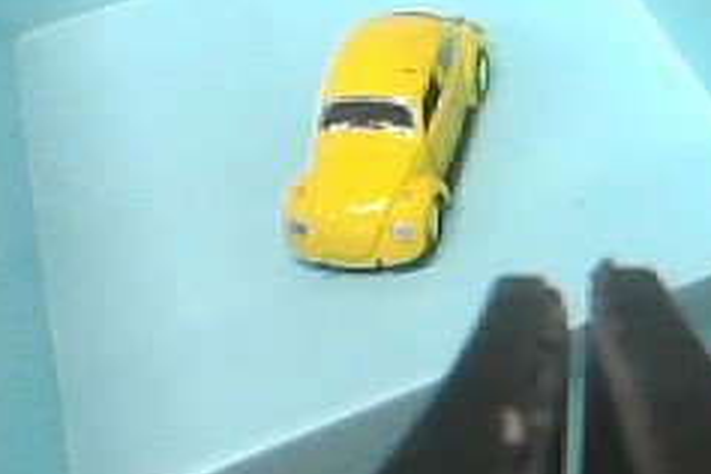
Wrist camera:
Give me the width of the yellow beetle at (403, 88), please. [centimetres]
The real width of the yellow beetle at (403, 88) is roughly 4.2 centimetres.
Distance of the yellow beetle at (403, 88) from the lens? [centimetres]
From the viewpoint of this photo, the yellow beetle at (403, 88) is 45.4 centimetres away.
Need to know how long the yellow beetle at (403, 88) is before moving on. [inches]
The estimate for the length of the yellow beetle at (403, 88) is 3.4 inches.
